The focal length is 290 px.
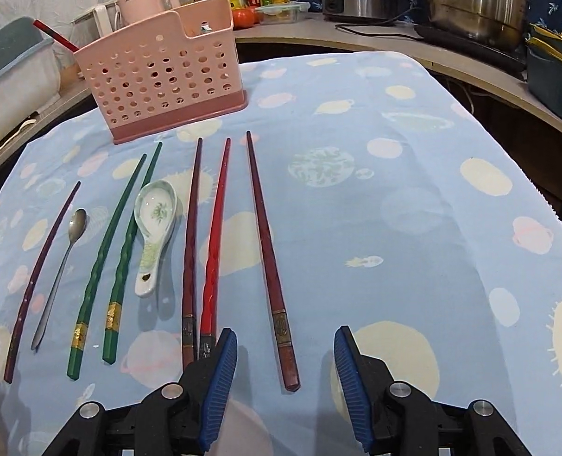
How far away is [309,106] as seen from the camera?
0.296m

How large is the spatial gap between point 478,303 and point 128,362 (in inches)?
7.92

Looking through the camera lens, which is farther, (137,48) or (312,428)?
(137,48)

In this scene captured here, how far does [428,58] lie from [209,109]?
407 mm

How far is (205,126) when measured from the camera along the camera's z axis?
304mm

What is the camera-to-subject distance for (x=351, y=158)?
0.223m

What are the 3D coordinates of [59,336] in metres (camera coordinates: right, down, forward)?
(-0.164, 0.072, 0.153)

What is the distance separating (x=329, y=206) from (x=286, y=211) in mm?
29

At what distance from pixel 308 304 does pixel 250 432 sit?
7.2 centimetres

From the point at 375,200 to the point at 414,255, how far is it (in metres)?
0.050

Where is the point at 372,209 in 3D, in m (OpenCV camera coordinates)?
(0.060, -0.013, 0.183)

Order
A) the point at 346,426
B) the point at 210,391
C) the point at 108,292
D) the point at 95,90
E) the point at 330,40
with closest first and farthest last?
the point at 210,391 < the point at 346,426 < the point at 108,292 < the point at 95,90 < the point at 330,40

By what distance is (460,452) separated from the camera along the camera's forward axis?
0.047 m

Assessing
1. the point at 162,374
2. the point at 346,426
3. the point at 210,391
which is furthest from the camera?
the point at 162,374

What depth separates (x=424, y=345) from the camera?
0.118 meters

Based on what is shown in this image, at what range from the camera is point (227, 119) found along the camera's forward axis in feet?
1.012

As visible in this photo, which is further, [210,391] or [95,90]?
[95,90]

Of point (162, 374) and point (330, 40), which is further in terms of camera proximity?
point (330, 40)

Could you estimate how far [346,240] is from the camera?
0.558 feet

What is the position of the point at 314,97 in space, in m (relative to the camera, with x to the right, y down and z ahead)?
(0.038, -0.153, 0.310)

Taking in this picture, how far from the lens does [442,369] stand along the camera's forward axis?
0.353 feet

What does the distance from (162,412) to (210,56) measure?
32.3 cm

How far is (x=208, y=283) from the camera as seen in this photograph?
16.6 cm
